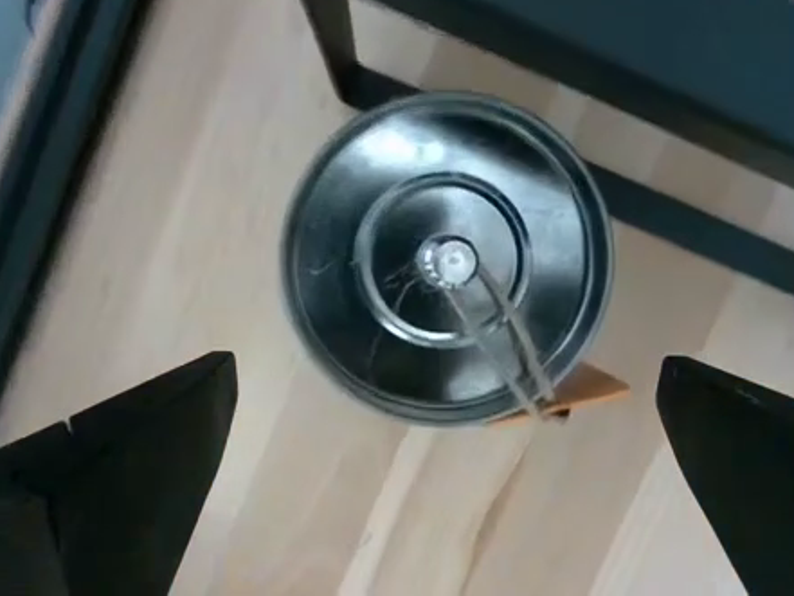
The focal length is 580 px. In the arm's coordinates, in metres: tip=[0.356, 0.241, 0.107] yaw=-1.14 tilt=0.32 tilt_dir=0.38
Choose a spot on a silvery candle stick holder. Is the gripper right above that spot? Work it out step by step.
Silvery candle stick holder: pixel (447, 258)
Spot straight below the gripper: (432, 356)
Offset right in the picture ≈ 0.003 m
Offset up in the picture ≈ 0.023 m
Picture right, in the arm's axes = (cos(yaw), sin(yaw)) = (cos(-1.14), sin(-1.14)) = (0.418, -0.909)
Picture up, in the arm's axes = (-sin(yaw), cos(yaw)) = (0.909, 0.418)
Move = offset right · picture right + offset up · picture up = 0.003 · (0.418, -0.909) + 0.023 · (0.909, 0.418) = (0.022, 0.007) m
Goal = tip + move = (0.356, 0.241) + (0.022, 0.007) = (0.378, 0.248) m
Length of the move = √(0.022² + 0.007²) = 0.023 m
Lined up (within 0.02 m)? 0.023 ≥ 0.02, so no
